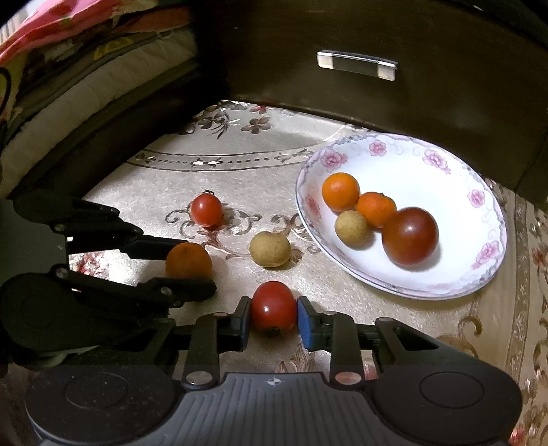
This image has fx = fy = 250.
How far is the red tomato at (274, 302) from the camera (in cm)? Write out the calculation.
Physical span ≈ 2.7 cm
Opposite edges: (274, 281), (274, 331)
Span in the image = 331 − 281 = 50 px
Distance = focal length × physical span ÷ span in the image = 250 × 2.7 ÷ 50 = 13.5 cm
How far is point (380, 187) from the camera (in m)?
0.217
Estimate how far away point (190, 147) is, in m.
0.308
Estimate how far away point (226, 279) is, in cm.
18.7
